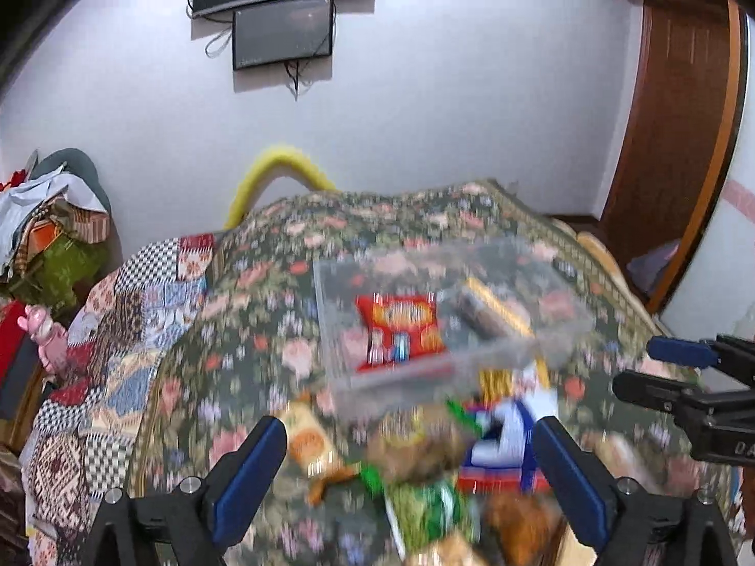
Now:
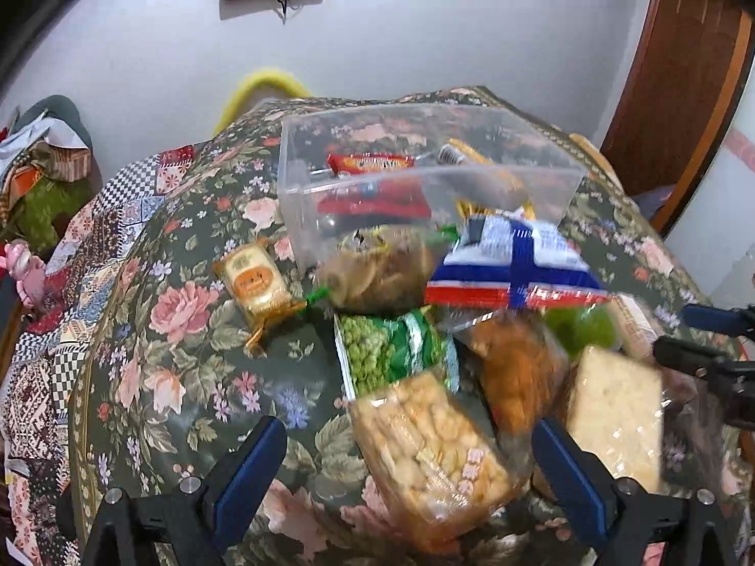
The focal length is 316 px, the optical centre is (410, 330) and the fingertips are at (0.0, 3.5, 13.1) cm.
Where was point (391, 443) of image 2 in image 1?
out of view
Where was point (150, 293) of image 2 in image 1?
[203, 433]
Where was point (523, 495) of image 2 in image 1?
out of view
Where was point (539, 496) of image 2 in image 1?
out of view
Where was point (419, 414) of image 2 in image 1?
[453, 565]
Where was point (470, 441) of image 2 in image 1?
out of view
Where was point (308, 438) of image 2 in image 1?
out of view
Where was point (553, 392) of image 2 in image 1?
[547, 539]
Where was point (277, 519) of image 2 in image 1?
out of view
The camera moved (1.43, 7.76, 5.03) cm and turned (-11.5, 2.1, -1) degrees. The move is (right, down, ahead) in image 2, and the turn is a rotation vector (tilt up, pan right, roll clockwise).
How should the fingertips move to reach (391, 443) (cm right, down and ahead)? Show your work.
Match in image 1: out of view, so can't triangulate
Depth: about 12.4 cm
Right of the camera: about -0.8 cm
Down from the camera: about 4.6 cm
Offset = (right, down, depth) - fingertips = (-0.8, 4.6, 12.4) - (0.0, 3.5, 13.1) = (-0.8, 1.1, -0.7) cm
Between the fingers? yes
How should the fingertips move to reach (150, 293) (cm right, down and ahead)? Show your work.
Match in image 1: (203, 433)
Lens distortion: too large to triangulate
Depth: about 20.0 cm
Right of the camera: about -22.2 cm
Down from the camera: about -3.2 cm
Offset = (right, down, depth) - fingertips = (-22.2, -3.2, 20.0) - (0.0, 3.5, 13.1) = (-22.2, -6.7, 6.9) cm
Between the fingers? no
